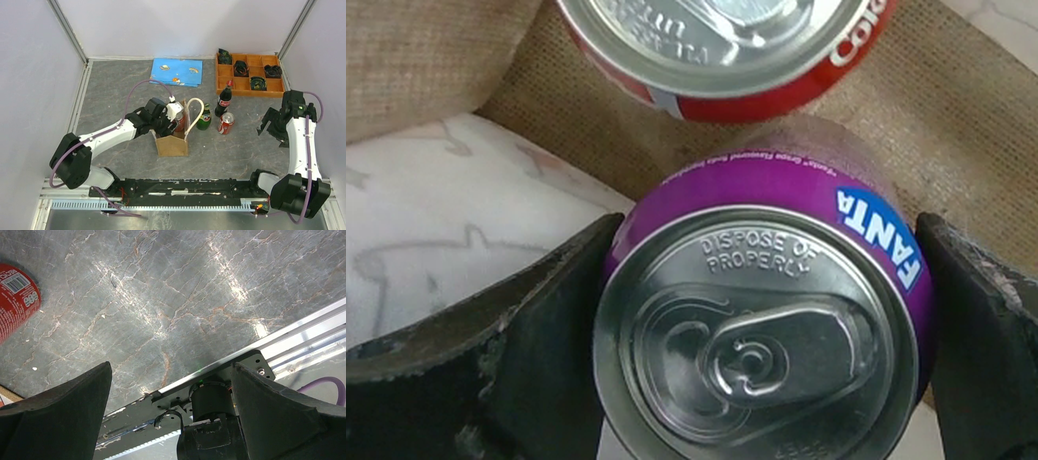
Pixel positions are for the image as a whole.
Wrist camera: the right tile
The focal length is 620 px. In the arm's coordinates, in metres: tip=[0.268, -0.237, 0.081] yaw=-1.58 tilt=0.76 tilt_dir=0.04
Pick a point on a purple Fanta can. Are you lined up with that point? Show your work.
Purple Fanta can: pixel (763, 377)
Where the gripper would land if lowered vertically: (769, 226)
Error right in the image: about 0.002 m
Error up in the image: about -0.010 m
Image right, in the arm's axes = (cos(yaw), sin(yaw)) = (cos(-1.58), sin(-1.58)) = (-0.009, -1.000)
Image up, in the arm's axes = (-sin(yaw), cos(yaw)) = (1.000, -0.009)
Move = error right * image right + error up * image up = 0.002 * (-0.009, -1.000) + (-0.010) * (1.000, -0.009) = (-0.010, -0.002) m
New position = tip + move = (0.268, -0.237) + (-0.010, -0.002) = (0.258, -0.239) m
Distance to move = sqrt((-0.010)^2 + (-0.002)^2) = 0.010 m
Lined up (within 0.02 m)? 0.010 < 0.02, so yes
